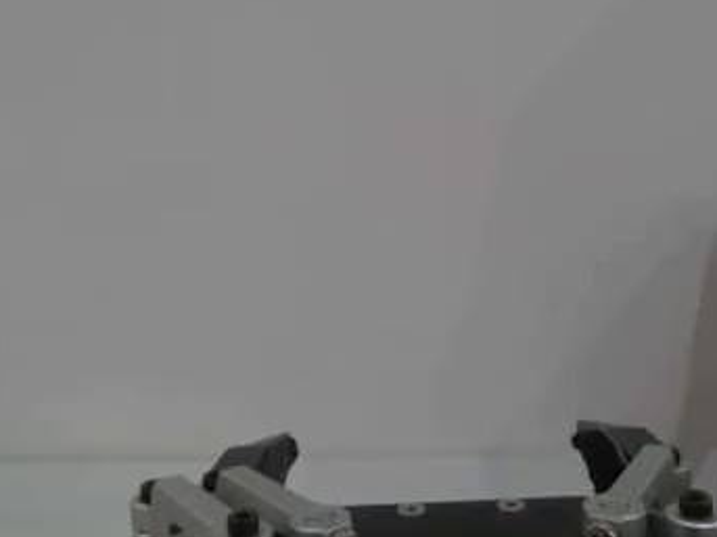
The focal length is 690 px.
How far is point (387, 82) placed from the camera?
0.57m

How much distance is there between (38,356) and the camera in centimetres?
61.6

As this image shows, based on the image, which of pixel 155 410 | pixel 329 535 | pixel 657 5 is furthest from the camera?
pixel 155 410

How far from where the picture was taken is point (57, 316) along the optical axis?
1.999 ft

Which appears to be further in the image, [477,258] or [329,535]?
[477,258]

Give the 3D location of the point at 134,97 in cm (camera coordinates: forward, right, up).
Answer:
(57.5, -18.1, 13.9)

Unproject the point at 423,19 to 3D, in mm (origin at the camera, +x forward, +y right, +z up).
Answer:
(560, 54, 202)

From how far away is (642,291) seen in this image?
595 millimetres

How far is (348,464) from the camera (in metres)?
0.60

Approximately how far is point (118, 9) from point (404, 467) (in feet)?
1.46

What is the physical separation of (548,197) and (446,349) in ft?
0.53

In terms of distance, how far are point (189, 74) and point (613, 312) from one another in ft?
1.36

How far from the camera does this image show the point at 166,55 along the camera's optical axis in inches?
22.40

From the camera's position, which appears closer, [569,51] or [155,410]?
[569,51]

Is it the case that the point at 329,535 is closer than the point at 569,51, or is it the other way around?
the point at 329,535

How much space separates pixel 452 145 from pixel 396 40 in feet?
0.32

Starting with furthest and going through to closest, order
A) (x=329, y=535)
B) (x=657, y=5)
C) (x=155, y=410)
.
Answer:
(x=155, y=410)
(x=657, y=5)
(x=329, y=535)

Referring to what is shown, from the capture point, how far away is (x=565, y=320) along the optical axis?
1.973 feet

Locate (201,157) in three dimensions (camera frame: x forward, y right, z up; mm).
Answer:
(583, -129, 92)

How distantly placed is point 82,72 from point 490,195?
1.144 ft

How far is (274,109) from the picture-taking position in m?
0.57

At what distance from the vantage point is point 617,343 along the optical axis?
1.982 ft

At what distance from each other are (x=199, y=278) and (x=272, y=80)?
0.18 meters
